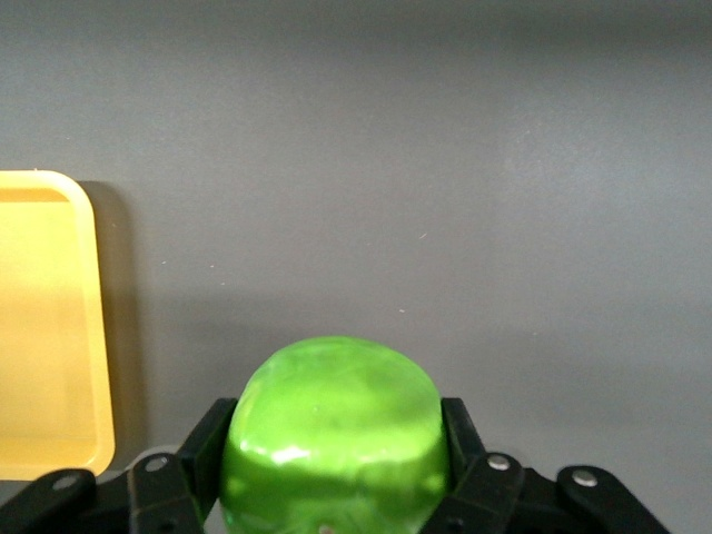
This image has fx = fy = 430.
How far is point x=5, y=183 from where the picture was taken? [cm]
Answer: 33.7
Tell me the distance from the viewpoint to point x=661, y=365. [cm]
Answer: 35.9
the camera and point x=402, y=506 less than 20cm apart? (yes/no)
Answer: yes
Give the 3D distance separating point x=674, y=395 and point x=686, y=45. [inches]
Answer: 11.0
